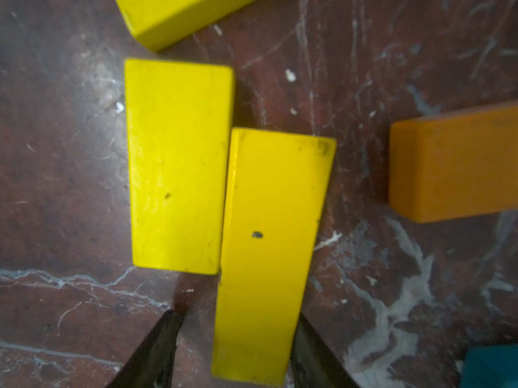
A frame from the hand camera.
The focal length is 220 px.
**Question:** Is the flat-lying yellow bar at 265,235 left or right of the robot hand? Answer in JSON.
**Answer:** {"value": "right"}

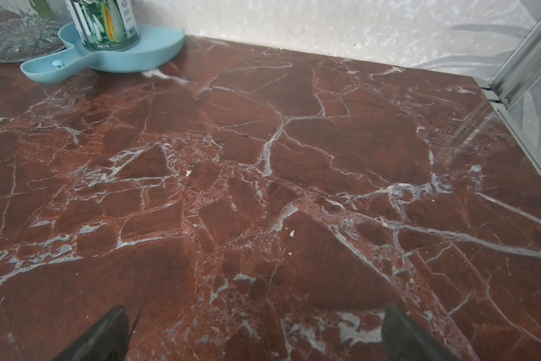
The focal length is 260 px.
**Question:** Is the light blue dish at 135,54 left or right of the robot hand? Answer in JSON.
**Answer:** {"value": "left"}

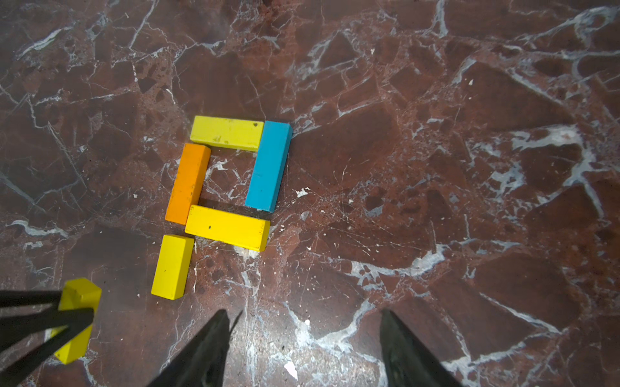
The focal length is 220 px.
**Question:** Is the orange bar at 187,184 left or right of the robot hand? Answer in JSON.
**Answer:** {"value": "left"}

